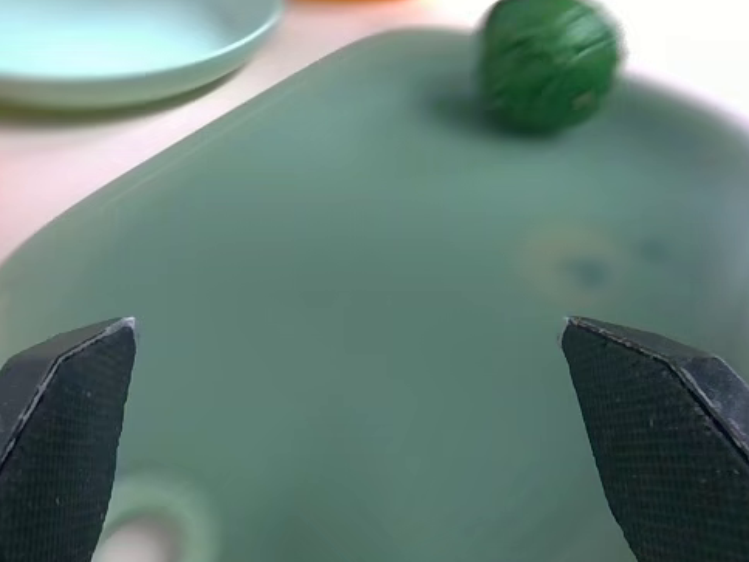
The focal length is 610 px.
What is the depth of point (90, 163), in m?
0.24
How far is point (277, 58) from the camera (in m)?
0.31
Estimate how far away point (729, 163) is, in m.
0.26
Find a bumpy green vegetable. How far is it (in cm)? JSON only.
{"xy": [550, 58], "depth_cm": 23.3}
